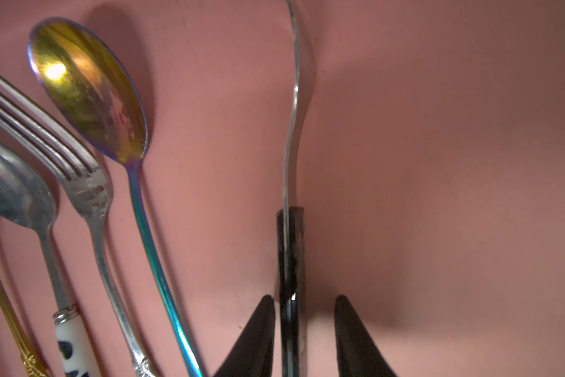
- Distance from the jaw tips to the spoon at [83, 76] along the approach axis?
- 0.028 m
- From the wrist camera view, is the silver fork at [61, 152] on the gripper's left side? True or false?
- True
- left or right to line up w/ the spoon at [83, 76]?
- Left
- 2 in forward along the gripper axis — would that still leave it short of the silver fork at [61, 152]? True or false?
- False
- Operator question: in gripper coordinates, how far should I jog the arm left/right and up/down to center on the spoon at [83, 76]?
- 0.087 m to the left, 0.086 m up
